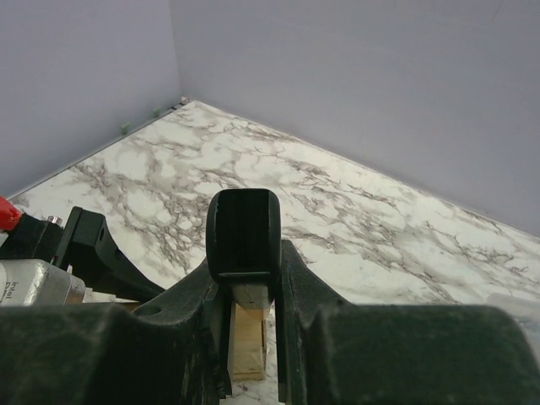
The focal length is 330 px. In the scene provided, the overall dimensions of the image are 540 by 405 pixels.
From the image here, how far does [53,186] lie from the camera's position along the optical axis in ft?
2.032

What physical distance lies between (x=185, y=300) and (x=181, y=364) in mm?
21

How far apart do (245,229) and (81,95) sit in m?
0.748

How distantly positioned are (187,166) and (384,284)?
437mm

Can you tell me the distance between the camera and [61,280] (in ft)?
0.391

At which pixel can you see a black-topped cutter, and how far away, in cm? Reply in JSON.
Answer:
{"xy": [244, 228], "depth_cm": 8.4}

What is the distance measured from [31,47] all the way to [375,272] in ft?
2.295

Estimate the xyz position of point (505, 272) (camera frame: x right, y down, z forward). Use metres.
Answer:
(0.384, 0.112, 0.538)

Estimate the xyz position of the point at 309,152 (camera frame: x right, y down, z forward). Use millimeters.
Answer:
(82, -119, 746)

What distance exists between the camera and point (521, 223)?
0.610 m

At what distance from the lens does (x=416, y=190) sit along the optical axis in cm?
67.3

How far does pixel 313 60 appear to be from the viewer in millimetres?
655

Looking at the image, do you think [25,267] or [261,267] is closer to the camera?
[261,267]

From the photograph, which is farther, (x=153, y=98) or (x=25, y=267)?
(x=153, y=98)

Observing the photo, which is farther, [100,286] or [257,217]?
[100,286]

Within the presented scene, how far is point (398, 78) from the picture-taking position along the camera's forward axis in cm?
58.7

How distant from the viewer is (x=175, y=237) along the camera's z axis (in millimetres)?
548

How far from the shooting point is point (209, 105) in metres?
0.887
